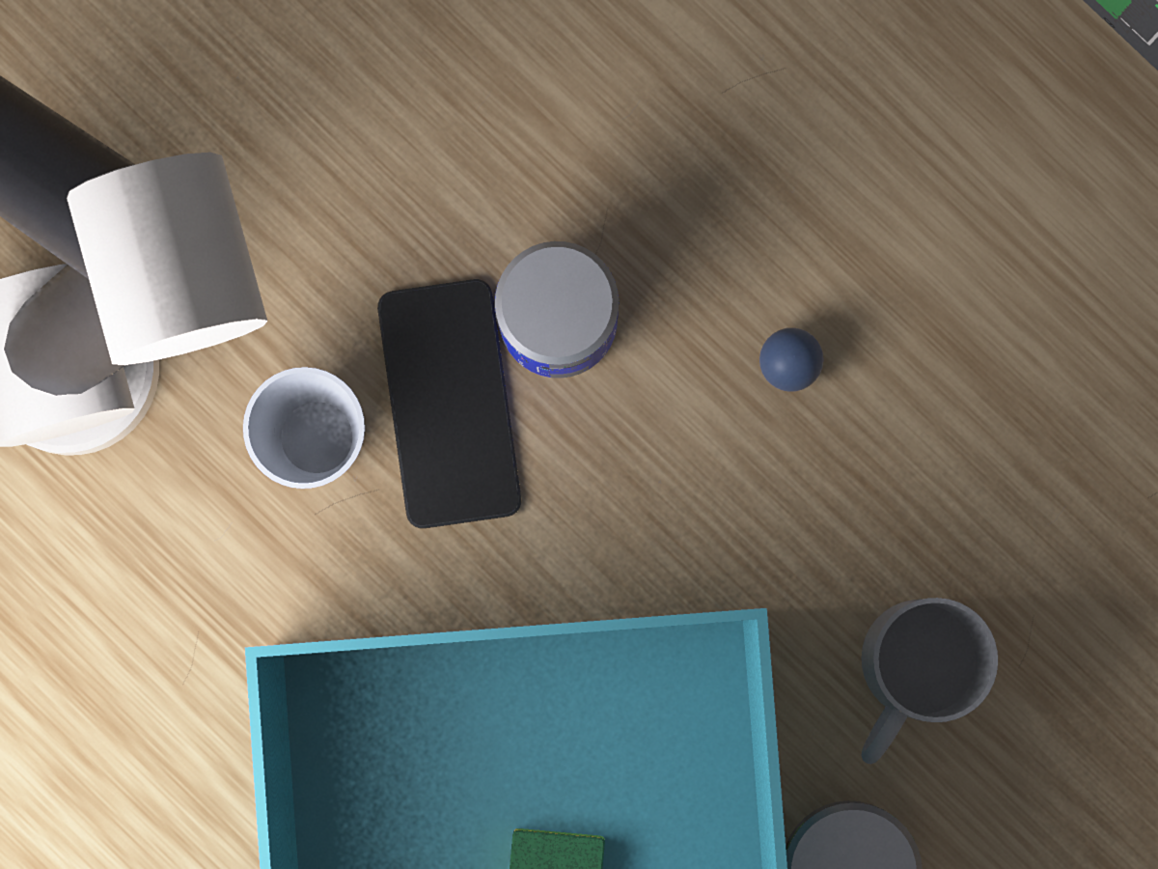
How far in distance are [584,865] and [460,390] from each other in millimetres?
305

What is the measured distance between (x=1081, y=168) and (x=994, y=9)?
0.12 metres

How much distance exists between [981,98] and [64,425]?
610mm

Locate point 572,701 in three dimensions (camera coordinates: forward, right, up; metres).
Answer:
(2.007, -0.004, -0.167)

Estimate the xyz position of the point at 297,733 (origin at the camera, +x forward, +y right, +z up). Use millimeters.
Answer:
(2006, -175, -186)

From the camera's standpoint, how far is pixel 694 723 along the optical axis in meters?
2.01

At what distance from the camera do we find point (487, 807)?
2.00 metres

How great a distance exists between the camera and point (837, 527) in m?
2.02

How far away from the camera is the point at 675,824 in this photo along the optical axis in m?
2.00

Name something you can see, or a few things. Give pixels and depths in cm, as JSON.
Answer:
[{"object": "can", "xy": [557, 309], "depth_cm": 191.4}, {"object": "ball", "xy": [791, 359], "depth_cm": 198.3}]

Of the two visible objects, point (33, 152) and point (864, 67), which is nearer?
point (33, 152)

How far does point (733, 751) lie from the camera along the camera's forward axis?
78.92 inches

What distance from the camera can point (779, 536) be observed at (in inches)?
79.36

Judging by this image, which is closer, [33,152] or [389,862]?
[33,152]

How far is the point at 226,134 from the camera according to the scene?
6.667 feet

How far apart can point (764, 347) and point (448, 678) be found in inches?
11.24

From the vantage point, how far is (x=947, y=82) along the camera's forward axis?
80.05 inches
